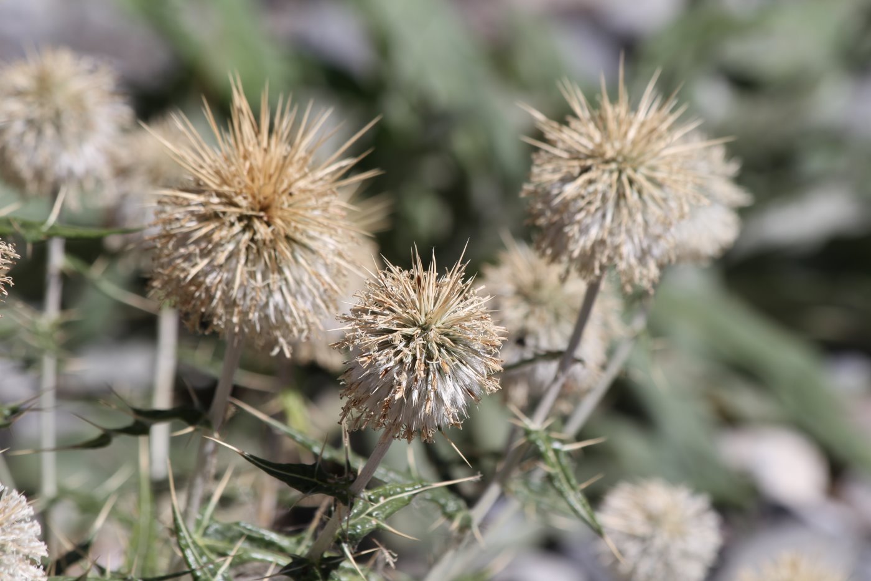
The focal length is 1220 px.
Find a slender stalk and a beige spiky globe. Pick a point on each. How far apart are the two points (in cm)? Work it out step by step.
Slender stalk: pixel (568, 430), depth ≈ 28.9 cm
Beige spiky globe: pixel (255, 226), depth ≈ 23.3 cm
Offset in the image plane ≈ 8.0 cm
Depth offset = 28.9 - 23.3 = 5.6 cm
Distance = sqrt(offset in the image plane^2 + depth offset^2) = sqrt(8.0^2 + 5.6^2) = 9.8 cm
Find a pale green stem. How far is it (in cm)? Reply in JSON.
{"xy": [216, 423], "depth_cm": 24.9}
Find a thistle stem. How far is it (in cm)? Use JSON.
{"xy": [50, 370], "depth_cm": 30.1}
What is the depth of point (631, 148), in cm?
25.2
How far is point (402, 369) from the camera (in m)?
0.213
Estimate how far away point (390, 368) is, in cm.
21.4
